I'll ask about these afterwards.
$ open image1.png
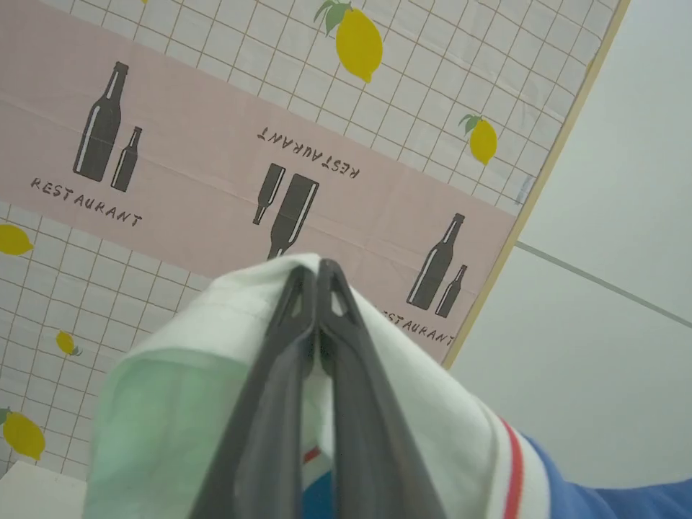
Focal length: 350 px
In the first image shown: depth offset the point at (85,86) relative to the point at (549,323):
-0.518 metres
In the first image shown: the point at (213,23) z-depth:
0.482 metres
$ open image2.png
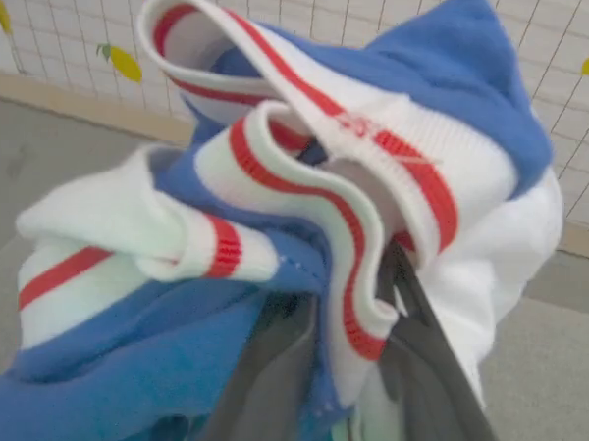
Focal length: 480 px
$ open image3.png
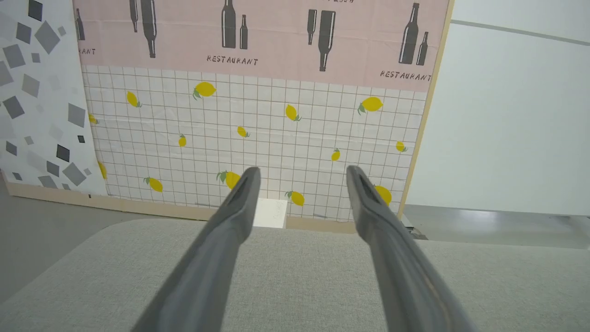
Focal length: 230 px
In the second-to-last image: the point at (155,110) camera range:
0.923 metres
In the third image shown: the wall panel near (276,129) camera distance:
0.839 metres
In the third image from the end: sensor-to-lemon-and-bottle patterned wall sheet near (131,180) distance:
0.509 metres
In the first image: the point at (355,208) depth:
0.604 metres
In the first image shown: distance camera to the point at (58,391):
0.562 metres
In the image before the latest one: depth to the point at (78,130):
0.996 metres
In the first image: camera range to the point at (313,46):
0.524 metres
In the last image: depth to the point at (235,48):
0.753 metres
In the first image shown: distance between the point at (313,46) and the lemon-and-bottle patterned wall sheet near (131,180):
0.354 metres
